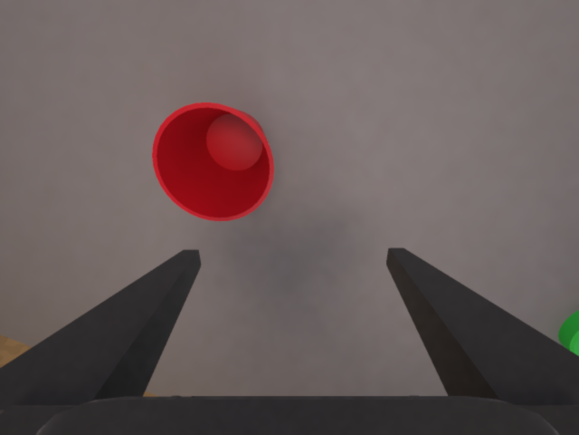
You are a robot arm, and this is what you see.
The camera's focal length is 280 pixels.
to get to the point at 5,259, which way does the gripper go and how far on each axis
Answer in centimeters.
33.0 to the left / 11.9 down / 18.1 forward

What is the fingertip distance to the cup @ 213,161? Answer in centimeters. Digits only.
18.4

How long is a straight line from the fingertips to the point at 32,54? Answer in centimeters. Digits only.
28.8

What's the fingertip-to-target distance if the target is the point at 230,258? Answer in centimeters. Digits only.
22.5

